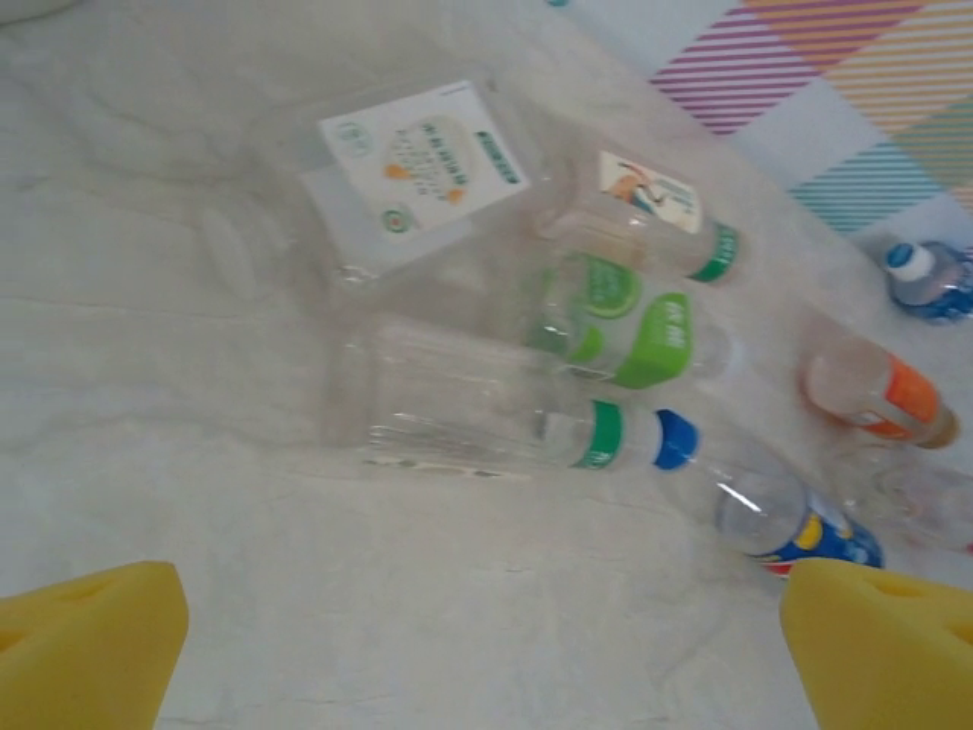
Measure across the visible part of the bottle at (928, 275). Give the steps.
Real size ≈ 7.3 cm
Endpoints: (928, 242), (928, 321)
Size in pixels = 321 - 242 = 79 px
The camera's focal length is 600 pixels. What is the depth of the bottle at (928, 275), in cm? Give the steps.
Distance from the camera = focal length × real size / size in pixels = 600 × 7.3 / 79 = 55.4 cm
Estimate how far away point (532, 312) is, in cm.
29.2
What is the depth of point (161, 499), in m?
0.229
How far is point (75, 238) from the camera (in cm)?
23.4
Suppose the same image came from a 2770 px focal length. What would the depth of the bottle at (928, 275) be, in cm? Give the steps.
Distance from the camera = focal length × real size / size in pixels = 2770 × 7.3 / 79 = 256.0 cm
